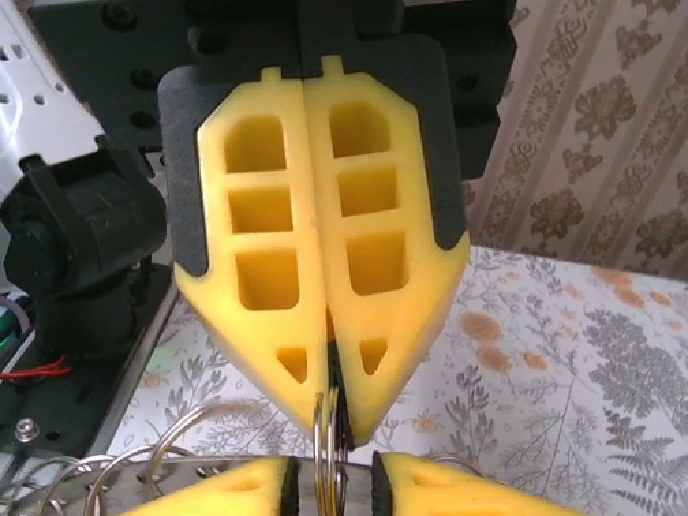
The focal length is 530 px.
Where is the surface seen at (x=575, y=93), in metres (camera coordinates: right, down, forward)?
(0.255, -0.182, 0.599)

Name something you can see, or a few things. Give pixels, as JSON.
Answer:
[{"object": "keyring", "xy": [328, 482]}]

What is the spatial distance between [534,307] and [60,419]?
42.6cm

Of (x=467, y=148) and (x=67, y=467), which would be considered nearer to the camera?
(x=467, y=148)

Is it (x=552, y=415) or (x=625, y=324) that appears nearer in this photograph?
(x=552, y=415)

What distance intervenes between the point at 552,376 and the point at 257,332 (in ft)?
1.384

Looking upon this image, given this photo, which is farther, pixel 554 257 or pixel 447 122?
pixel 554 257

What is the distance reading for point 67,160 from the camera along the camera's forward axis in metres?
0.301

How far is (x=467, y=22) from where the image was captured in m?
0.130

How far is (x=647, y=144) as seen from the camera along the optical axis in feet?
2.056

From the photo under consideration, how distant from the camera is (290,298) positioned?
0.103 meters

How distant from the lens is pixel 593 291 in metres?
0.578

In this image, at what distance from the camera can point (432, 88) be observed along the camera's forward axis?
0.321 ft

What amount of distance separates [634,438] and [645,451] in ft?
0.038

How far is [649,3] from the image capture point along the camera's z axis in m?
0.547

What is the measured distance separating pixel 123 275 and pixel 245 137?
29.0 centimetres

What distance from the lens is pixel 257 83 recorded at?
3.87 inches

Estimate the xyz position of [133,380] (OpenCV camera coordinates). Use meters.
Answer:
(-0.151, 0.087, 0.373)
